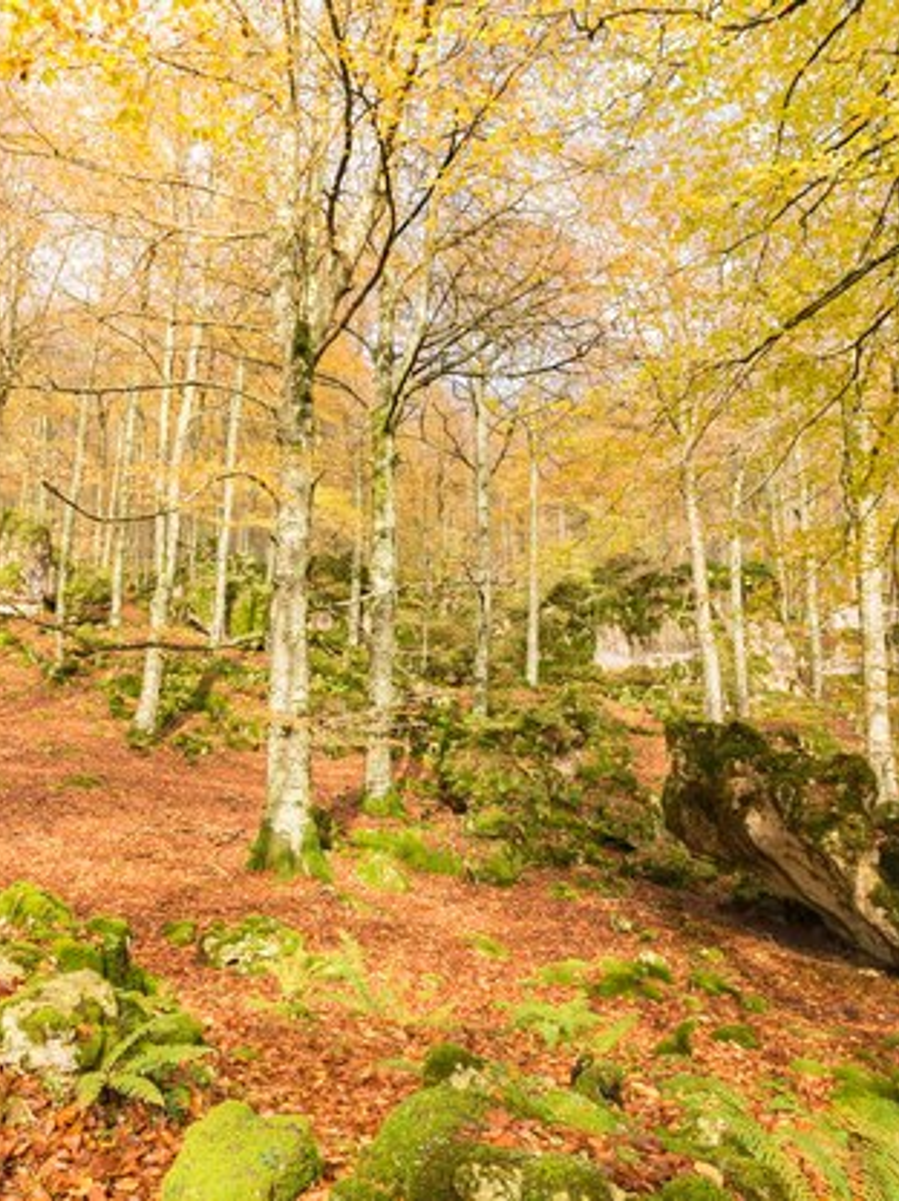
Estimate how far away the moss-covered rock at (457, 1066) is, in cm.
389.1
